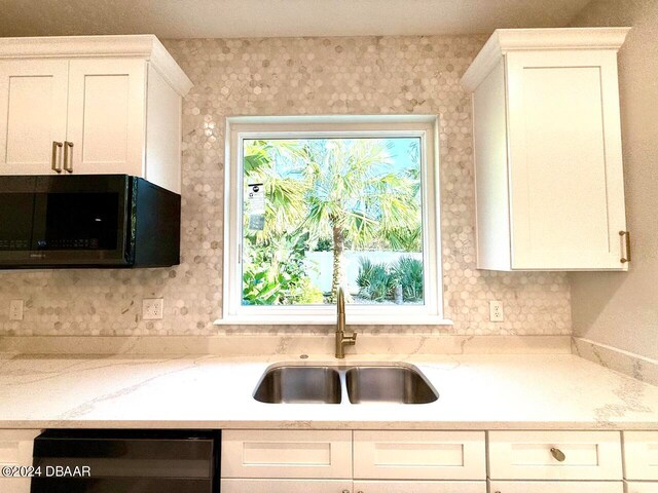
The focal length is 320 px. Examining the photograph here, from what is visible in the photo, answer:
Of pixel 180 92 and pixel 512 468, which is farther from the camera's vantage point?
pixel 180 92

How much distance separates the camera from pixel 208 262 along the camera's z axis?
169 centimetres

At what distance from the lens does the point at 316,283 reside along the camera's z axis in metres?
1.83

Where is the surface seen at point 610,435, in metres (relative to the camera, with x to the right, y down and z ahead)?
(0.84, 0.57, 0.97)

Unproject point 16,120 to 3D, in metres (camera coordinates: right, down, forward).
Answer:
(-1.33, -0.53, 1.38)

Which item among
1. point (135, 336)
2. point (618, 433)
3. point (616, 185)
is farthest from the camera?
point (135, 336)

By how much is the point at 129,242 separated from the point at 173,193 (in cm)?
42

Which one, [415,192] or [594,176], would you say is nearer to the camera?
[594,176]

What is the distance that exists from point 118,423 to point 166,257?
76 centimetres

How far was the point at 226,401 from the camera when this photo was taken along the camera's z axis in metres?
1.10

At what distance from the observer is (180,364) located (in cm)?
151

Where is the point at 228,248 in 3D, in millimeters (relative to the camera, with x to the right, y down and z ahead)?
(-544, 8, 1763)

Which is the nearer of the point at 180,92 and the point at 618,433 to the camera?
the point at 618,433

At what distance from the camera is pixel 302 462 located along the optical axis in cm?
100

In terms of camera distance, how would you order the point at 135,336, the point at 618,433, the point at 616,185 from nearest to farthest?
the point at 618,433 < the point at 616,185 < the point at 135,336

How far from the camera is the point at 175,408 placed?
1.04 meters

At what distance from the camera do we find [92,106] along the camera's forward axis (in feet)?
4.53

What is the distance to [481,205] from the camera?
1.60 m

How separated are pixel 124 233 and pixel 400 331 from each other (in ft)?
4.31

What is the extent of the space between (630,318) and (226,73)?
7.21 feet

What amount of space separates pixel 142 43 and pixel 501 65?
151 centimetres

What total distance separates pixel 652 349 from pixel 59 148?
8.20 ft

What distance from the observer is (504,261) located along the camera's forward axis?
1377 mm
